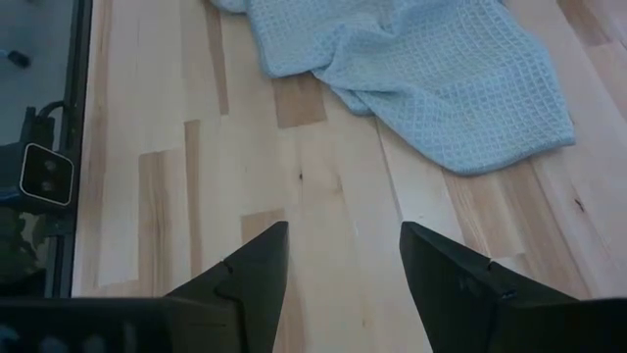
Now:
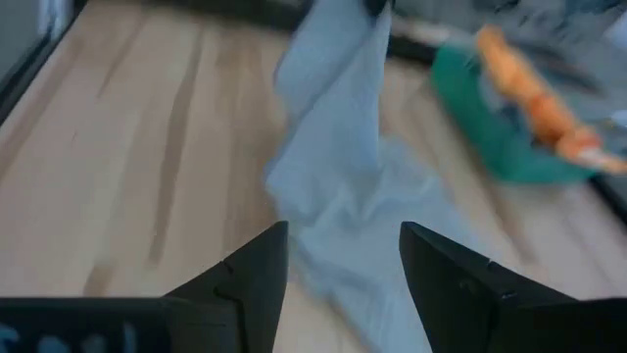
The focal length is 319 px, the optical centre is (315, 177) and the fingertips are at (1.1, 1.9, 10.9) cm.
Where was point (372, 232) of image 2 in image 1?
[409, 48]
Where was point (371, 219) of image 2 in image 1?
[404, 33]
